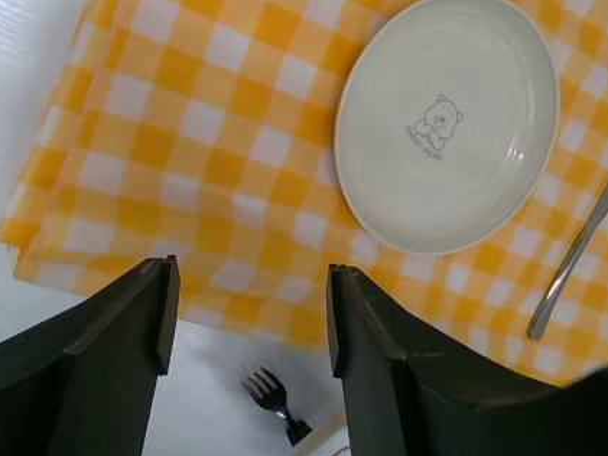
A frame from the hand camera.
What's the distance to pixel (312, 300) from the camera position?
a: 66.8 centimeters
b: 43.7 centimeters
b: 43.7 centimeters
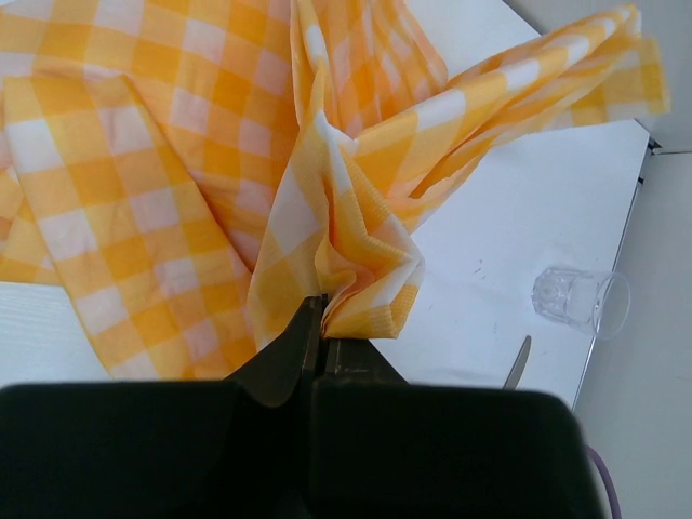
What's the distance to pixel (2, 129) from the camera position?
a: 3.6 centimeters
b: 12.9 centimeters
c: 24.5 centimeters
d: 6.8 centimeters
c: 24.5 centimeters
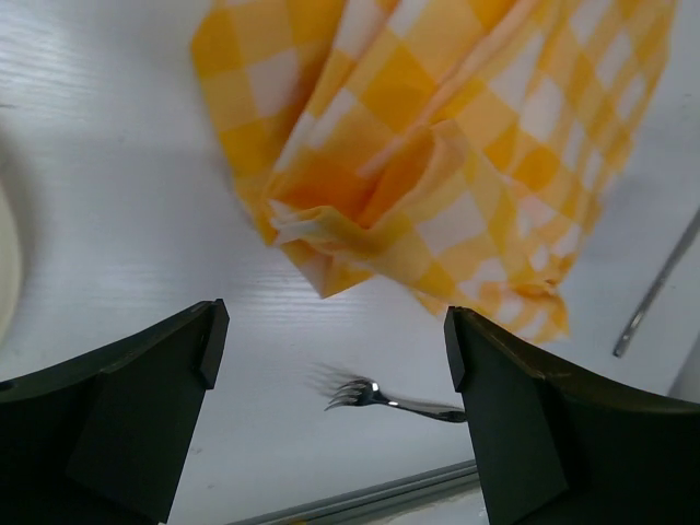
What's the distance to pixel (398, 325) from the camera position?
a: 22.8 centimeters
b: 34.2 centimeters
b: 34.2 centimeters
